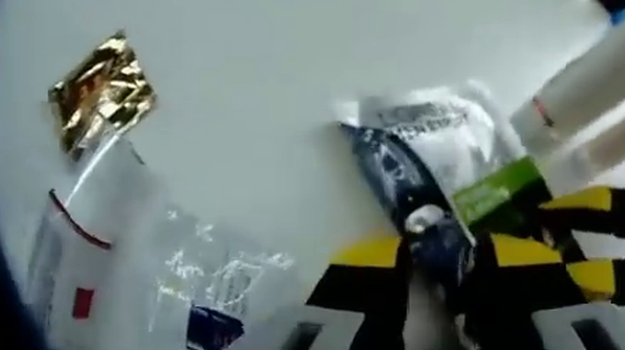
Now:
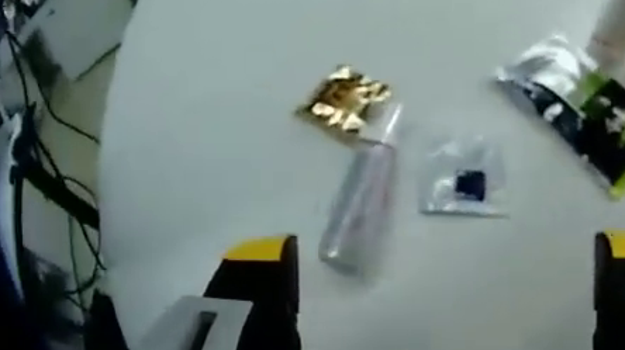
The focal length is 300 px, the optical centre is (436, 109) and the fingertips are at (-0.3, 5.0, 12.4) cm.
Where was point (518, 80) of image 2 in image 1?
[379, 132]
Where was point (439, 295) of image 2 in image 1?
out of view
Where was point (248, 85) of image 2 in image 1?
out of view
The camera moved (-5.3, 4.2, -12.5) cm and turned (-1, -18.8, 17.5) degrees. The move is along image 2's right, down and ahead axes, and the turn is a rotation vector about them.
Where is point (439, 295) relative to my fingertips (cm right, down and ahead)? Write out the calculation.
In image 1: out of view, so can't triangulate
Estimated depth: about 16.0 cm
Right of the camera: about 0.2 cm
Down from the camera: about 11.6 cm
Offset = (right, down, depth) - fingertips = (0.2, 11.6, 16.0) - (-0.3, 5.0, 12.4) = (0.5, 6.6, 3.6) cm
Between the fingers? no
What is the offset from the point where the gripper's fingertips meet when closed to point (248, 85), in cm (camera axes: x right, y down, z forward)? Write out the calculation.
In image 1: out of view, so can't triangulate
Estimated depth: about 24.3 cm
Right of the camera: about -17.9 cm
Down from the camera: about -2.4 cm
Offset = (right, down, depth) - fingertips = (-17.9, -2.4, 24.3) - (-0.3, 5.0, 12.4) = (-17.6, -7.4, 11.9) cm
Between the fingers? no
